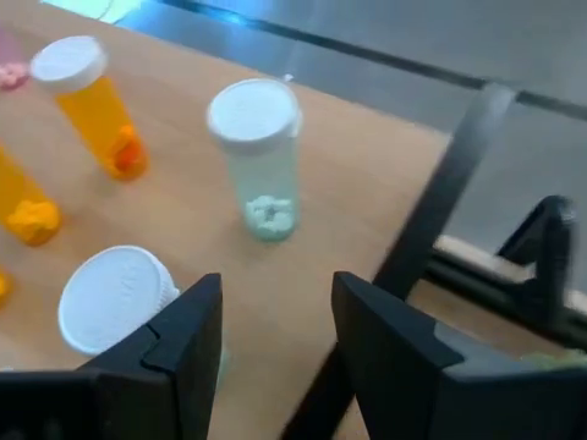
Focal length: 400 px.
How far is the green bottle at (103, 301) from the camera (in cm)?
8.4
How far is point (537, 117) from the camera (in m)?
1.387
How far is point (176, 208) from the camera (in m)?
0.182
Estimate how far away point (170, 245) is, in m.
0.172
